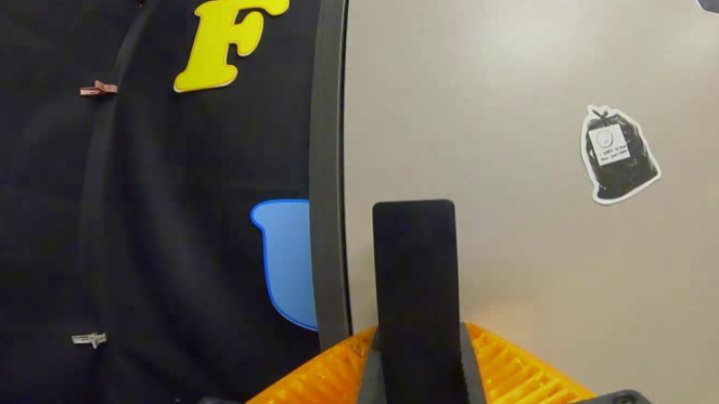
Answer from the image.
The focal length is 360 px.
Judging by eye, pixel (322, 72) is 17cm from the camera.
From the camera's viewpoint, the farther of pixel (459, 184) and pixel (321, 386) is pixel (459, 184).
Comparing how far pixel (325, 92) and pixel (570, 324) are from the camera, the nearer is pixel (570, 324).
As the crow flies, pixel (459, 184) to pixel (318, 296) is 9cm.
Looking through the camera, pixel (337, 114) is about 17cm away.
From pixel (337, 114) to pixel (570, 324) it is 16cm.
